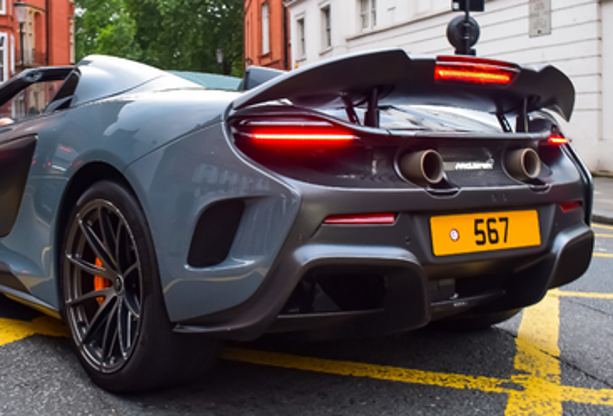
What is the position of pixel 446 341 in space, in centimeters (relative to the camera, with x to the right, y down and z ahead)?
(62, 59, 382)

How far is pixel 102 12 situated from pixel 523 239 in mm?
74795

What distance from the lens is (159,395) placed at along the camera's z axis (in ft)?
9.73

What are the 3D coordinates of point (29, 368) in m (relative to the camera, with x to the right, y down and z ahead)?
(-1.12, 0.65, 3.29)

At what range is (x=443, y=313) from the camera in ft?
9.47

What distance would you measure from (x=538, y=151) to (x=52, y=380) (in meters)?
2.06

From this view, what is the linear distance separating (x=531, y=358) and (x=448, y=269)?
1.08 metres

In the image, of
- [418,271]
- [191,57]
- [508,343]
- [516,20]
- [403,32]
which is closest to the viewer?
[418,271]

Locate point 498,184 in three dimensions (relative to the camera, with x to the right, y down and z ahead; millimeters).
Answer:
(653, -83, 2929)

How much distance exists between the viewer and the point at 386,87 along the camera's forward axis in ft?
9.12

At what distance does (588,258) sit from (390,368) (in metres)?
0.87

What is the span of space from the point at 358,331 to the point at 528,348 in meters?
1.37

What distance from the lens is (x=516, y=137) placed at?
10.1ft

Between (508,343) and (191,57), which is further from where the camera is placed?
(191,57)

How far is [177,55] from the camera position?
1640 inches

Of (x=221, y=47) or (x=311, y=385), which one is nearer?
(x=311, y=385)

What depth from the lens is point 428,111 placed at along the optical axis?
134 inches

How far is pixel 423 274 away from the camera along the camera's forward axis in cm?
261

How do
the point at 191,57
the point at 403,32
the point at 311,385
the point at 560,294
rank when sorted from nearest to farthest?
the point at 311,385
the point at 560,294
the point at 403,32
the point at 191,57

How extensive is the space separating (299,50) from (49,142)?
28.5 meters

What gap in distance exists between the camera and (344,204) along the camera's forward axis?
251 cm

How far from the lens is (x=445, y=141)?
9.18ft
